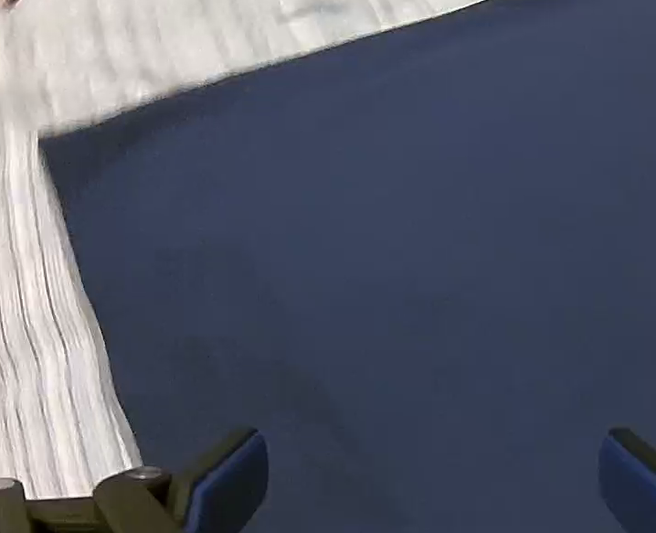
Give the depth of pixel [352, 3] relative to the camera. 40.9cm
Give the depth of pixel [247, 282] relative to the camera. 32.4cm
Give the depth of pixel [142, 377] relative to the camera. 31.1cm
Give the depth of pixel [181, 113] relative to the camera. 37.9cm
